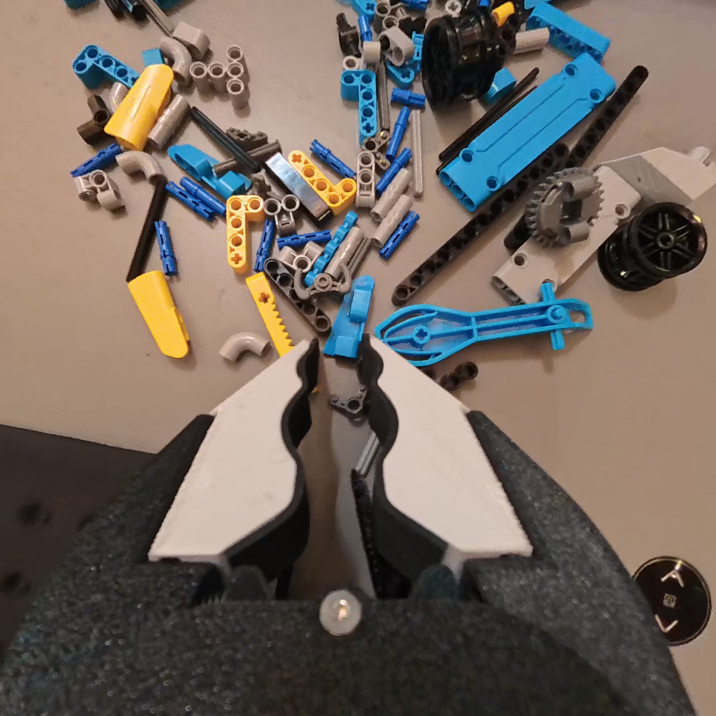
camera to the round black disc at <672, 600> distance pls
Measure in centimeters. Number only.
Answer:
15.2
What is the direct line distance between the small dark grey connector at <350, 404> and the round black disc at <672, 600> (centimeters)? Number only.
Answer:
15.6
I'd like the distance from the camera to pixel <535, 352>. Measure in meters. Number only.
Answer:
0.165
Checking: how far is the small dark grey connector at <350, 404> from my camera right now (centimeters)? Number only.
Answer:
15.3
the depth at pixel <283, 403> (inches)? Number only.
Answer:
3.8
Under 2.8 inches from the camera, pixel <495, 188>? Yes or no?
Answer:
No
